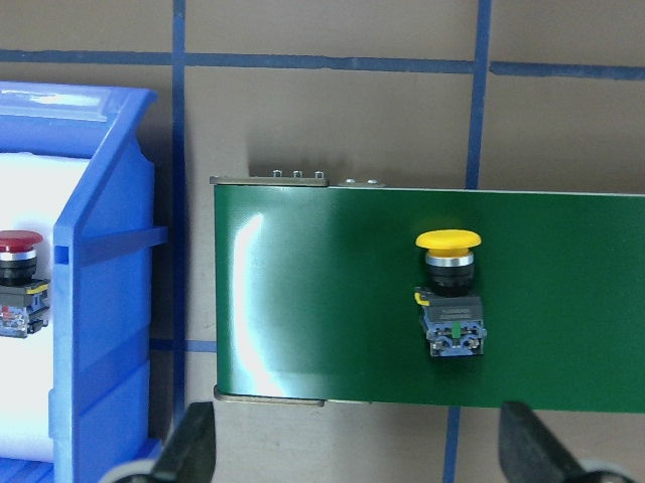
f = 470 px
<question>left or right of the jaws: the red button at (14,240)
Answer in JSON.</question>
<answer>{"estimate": "left"}</answer>
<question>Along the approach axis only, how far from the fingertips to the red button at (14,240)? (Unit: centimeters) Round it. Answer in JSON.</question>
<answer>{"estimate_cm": 19}</answer>
